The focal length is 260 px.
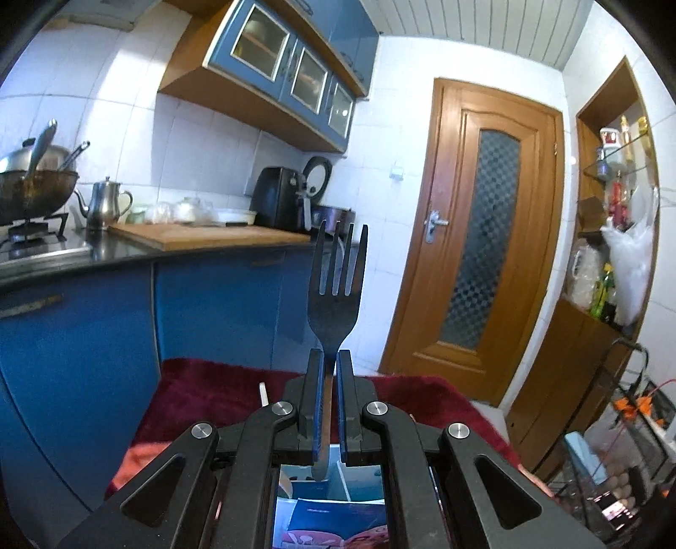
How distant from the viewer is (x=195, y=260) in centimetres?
51.7

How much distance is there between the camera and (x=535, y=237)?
3.618 feet

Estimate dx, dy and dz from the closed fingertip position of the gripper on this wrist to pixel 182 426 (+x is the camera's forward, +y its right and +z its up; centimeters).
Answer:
(14.7, -20.4, -15.2)

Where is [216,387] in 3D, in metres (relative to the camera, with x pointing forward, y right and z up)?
(0.379, -0.191, -0.162)

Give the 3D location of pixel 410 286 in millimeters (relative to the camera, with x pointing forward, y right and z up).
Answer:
(1436, 443, 18)

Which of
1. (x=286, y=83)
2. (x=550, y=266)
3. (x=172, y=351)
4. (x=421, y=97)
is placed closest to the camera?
(x=172, y=351)

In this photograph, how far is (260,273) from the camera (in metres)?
0.748

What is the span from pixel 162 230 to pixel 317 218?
88.6cm

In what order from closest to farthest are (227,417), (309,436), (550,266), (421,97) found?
(309,436)
(227,417)
(550,266)
(421,97)

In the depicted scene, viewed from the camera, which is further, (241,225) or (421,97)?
(421,97)

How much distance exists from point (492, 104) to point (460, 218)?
0.781 m

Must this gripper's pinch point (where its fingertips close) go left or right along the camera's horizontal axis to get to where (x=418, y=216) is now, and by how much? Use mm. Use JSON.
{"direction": "right", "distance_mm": 479}

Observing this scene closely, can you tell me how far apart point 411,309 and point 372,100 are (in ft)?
4.370

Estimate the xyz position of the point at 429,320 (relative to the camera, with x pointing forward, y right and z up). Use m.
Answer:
(1.422, 0.559, -0.178)

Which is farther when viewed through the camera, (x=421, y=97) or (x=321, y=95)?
(x=421, y=97)

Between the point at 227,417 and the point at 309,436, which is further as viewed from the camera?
the point at 227,417

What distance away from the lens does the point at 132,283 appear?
38.2cm

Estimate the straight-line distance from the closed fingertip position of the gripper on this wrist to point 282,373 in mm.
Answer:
369

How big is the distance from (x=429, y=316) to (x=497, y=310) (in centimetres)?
40.9

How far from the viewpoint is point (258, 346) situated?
32.89 inches

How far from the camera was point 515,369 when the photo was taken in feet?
4.084

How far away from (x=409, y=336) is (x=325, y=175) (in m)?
1.091

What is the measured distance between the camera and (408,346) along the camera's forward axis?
4.893 feet

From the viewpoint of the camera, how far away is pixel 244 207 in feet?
4.118

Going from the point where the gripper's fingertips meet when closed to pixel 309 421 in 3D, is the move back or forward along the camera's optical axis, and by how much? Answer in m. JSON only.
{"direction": "back", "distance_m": 0.057}

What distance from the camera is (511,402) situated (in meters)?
1.213

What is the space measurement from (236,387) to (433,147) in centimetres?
147.9
